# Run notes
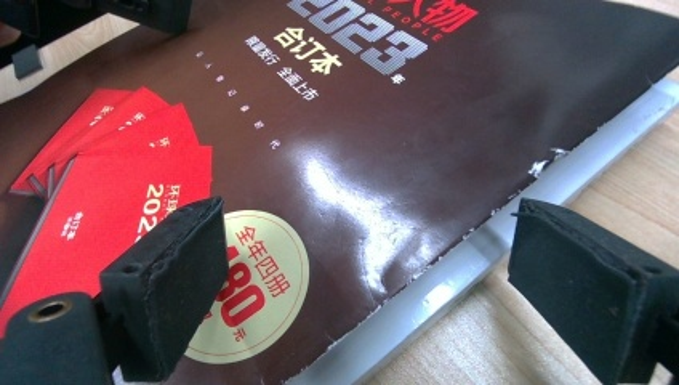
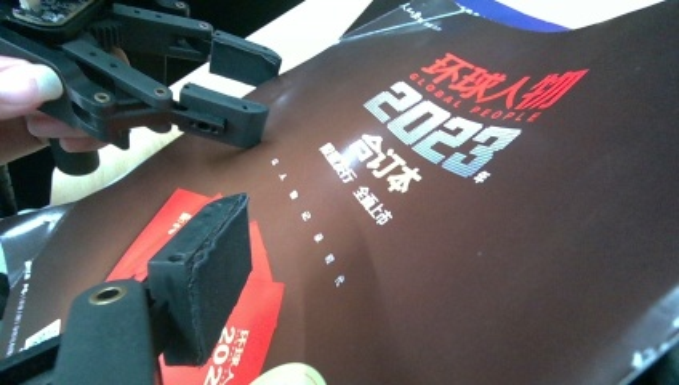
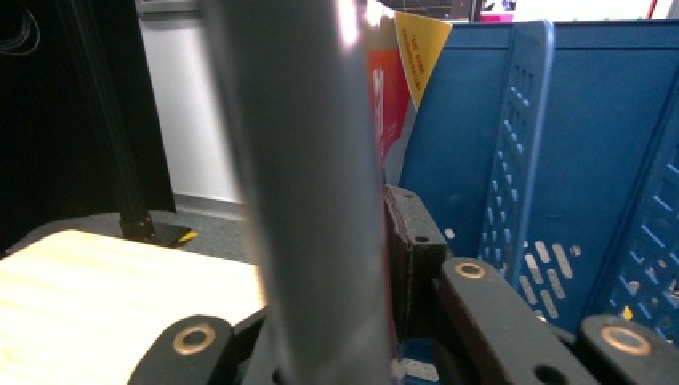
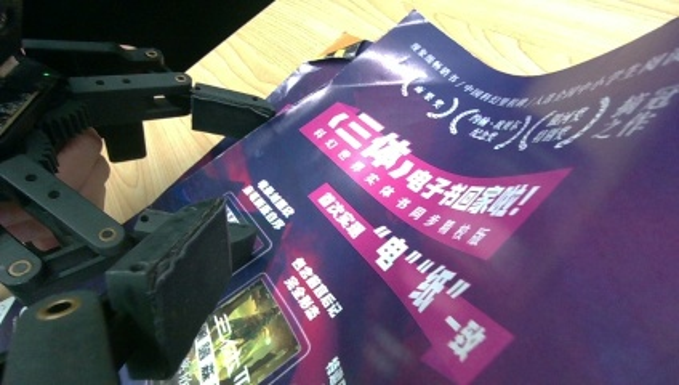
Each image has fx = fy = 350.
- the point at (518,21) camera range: 7.9 inches
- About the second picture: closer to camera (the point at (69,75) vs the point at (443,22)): The point at (69,75)
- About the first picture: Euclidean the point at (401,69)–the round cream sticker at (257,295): 3.7 inches
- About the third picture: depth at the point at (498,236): 6.9 inches
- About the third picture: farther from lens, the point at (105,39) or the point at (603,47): The point at (105,39)
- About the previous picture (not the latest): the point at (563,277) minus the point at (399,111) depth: 2.5 inches
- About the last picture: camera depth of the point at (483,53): 7.7 inches
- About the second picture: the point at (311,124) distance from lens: 6.7 inches
